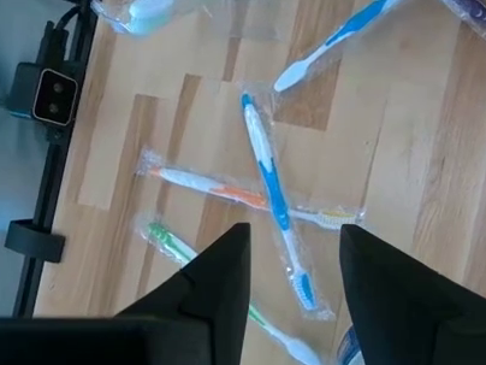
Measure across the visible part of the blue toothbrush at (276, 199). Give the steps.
True size: about 19.0 cm
Endpoints: (246, 94), (309, 310)
Apparent size = sqrt((309 - 246)^2 + (310 - 94)^2) = 225 px
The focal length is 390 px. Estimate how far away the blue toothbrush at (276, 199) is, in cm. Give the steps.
Depth = focal length * true size / apparent size = 390 * 19.0 / 225 = 32.9 cm
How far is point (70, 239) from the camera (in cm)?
36.5
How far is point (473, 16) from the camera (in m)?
0.314
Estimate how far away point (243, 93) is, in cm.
34.3
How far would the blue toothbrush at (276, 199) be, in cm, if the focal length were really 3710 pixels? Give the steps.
Depth = focal length * true size / apparent size = 3710 * 19.0 / 225 = 313.3 cm
